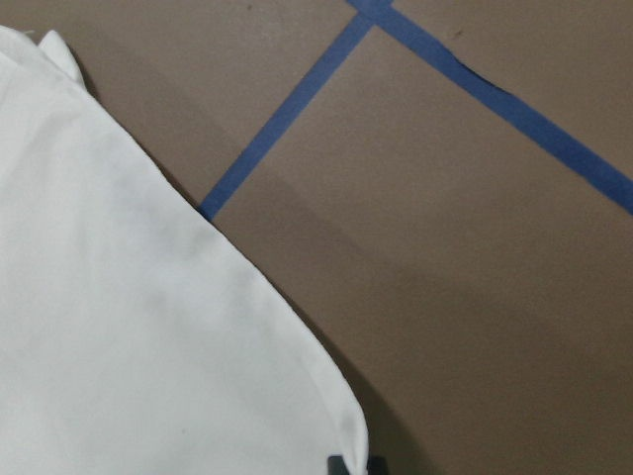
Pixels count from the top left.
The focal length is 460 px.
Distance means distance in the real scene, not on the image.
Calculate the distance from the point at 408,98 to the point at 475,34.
About 0.037 meters
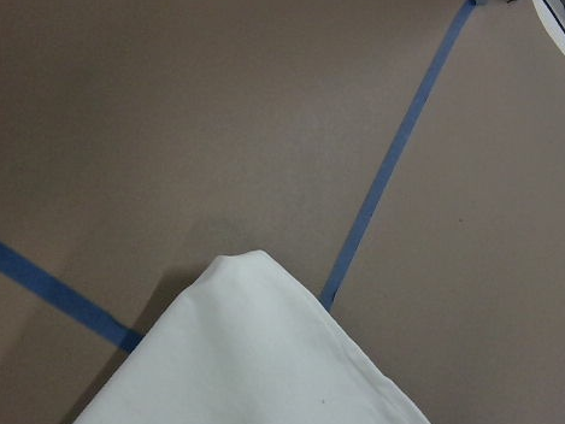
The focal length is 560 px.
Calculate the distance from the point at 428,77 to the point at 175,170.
About 0.208 meters
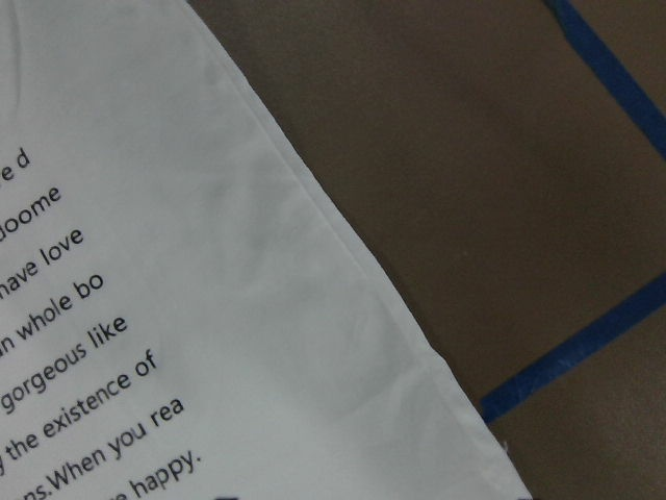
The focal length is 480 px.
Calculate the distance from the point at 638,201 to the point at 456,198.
About 0.069 meters
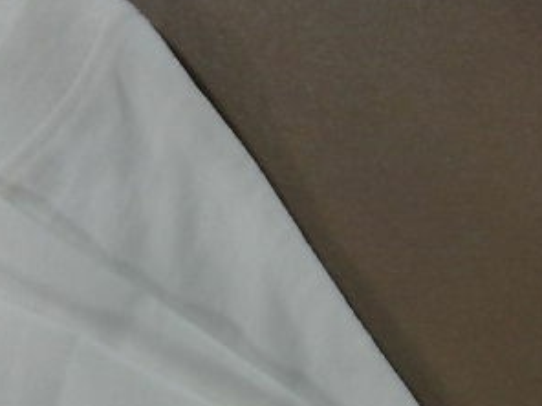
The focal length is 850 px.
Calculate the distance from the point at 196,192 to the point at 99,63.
About 0.039 meters
